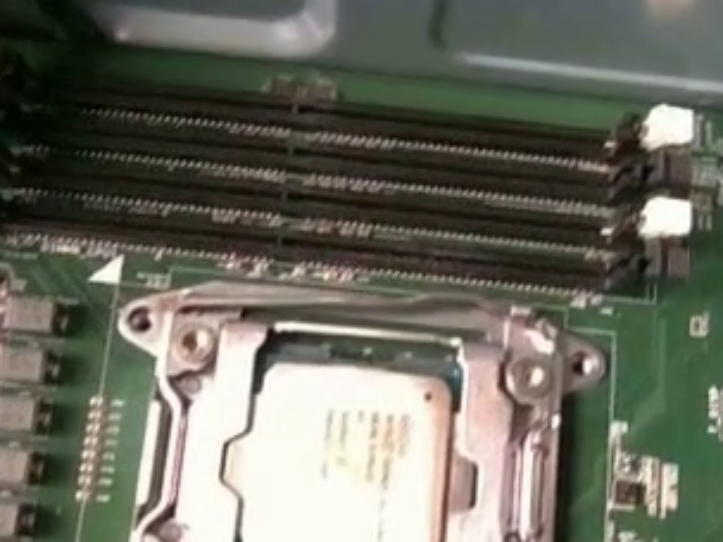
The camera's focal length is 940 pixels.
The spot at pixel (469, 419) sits 18.9 centimeters from the camera.
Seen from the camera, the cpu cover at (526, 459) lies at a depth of 18.8 centimeters.
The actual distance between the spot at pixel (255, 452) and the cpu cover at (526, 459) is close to 5.5 centimeters.
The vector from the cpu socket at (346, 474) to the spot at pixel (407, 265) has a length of 4.7 centimeters.
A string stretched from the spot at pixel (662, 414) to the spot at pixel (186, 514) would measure 10.1 centimeters.
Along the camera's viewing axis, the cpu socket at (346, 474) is 18.5 centimeters out.
